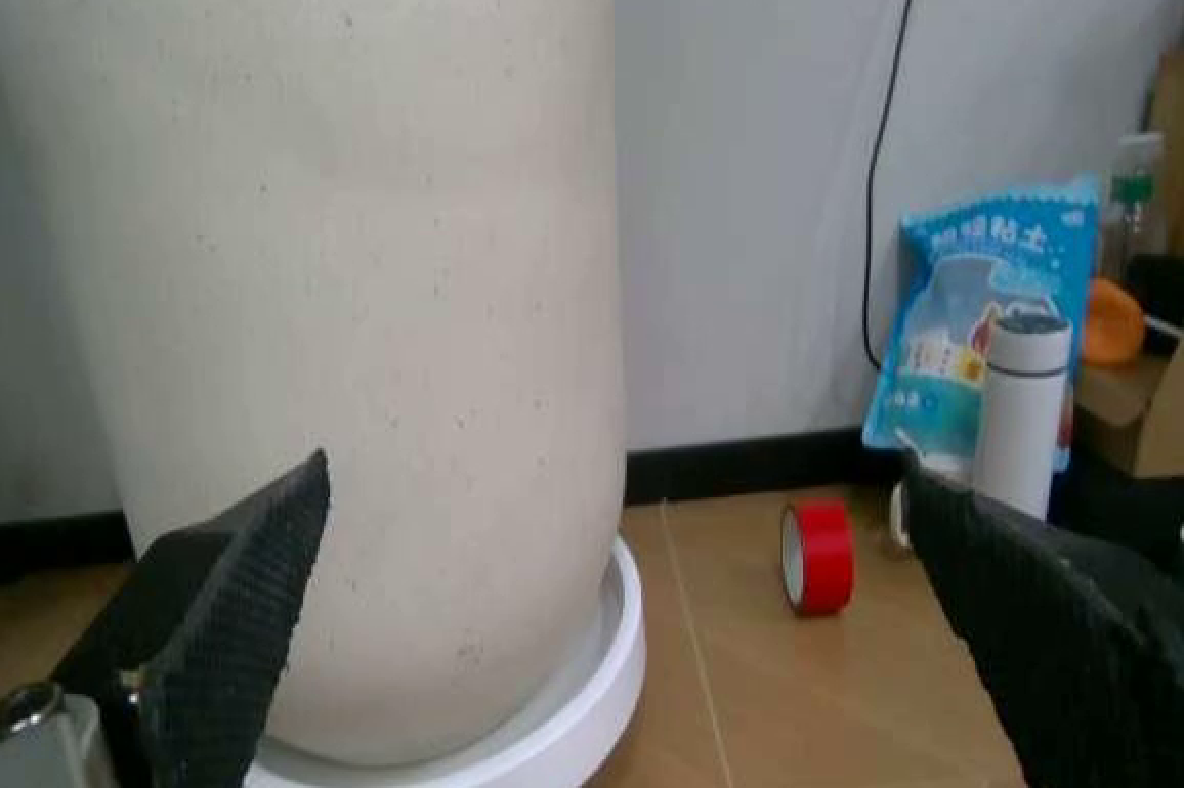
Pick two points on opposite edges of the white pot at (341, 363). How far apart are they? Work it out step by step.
Physical span ~ 34.4 cm
Edges: (91, 370), (619, 357)
Span in the image = sqrt((619 - 91)**2 + (370 - 357)**2) = 528 px
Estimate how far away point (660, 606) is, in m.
0.777
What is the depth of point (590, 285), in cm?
43.9
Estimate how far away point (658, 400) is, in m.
0.937
